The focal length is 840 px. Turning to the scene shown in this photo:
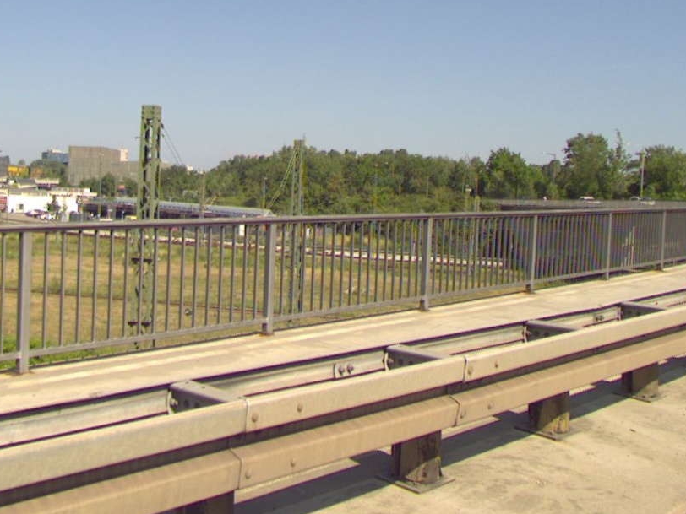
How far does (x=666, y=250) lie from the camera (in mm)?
14688

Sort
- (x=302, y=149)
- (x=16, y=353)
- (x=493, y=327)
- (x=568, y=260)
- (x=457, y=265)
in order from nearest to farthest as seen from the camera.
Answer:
(x=493, y=327) < (x=457, y=265) < (x=568, y=260) < (x=302, y=149) < (x=16, y=353)

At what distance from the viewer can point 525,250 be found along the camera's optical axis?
1060 centimetres

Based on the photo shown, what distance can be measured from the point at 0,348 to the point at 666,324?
37841 mm

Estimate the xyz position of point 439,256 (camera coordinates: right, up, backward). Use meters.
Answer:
(0.98, 0.02, -9.17)

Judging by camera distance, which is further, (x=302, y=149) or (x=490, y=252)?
(x=302, y=149)

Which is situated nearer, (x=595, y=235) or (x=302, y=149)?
(x=595, y=235)

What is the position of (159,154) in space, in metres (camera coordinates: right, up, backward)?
(-4.27, 2.30, -19.06)

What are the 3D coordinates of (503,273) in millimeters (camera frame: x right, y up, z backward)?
(1856, -167, -10557)

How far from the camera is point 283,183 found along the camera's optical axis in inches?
1303

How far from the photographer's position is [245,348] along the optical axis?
4686 cm

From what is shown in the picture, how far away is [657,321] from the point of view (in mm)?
5348

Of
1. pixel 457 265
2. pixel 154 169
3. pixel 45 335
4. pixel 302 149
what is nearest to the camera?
pixel 457 265

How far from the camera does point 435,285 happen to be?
903 centimetres

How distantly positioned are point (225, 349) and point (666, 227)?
109ft

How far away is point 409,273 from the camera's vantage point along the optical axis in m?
8.64

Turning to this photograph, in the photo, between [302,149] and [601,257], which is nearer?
[601,257]

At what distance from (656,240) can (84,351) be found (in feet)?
97.8

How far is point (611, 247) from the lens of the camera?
1279 cm

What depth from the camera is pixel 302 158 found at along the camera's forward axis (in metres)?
35.9

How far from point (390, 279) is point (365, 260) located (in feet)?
1.57

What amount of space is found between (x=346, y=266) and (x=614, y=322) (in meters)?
2.60

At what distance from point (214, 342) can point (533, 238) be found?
38622 mm
